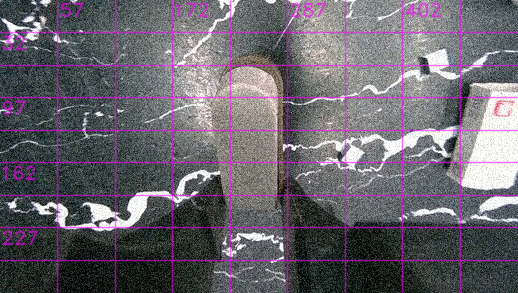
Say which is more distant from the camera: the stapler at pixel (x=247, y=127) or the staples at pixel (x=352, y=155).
the staples

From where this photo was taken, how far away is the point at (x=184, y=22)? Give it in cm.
15.6 cm

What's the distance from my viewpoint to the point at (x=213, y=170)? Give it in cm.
18.5 cm

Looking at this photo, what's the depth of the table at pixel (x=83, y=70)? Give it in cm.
16.8 cm

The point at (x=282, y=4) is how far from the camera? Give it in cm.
14.9 cm

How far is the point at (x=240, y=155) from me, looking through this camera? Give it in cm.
10.6 cm

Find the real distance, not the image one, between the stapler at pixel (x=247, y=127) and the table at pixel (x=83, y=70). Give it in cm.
12.3 cm

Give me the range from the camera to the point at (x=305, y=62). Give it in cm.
15.9 cm

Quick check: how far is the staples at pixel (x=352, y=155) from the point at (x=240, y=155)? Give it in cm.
9.4 cm

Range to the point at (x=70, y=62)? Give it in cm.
16.7 cm

